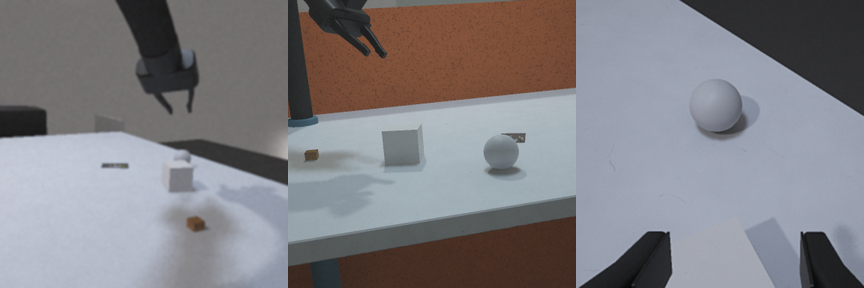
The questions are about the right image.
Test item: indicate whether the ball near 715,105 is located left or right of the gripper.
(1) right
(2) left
(2)
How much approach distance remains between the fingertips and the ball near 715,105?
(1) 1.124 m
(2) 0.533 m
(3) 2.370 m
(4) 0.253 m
(4)
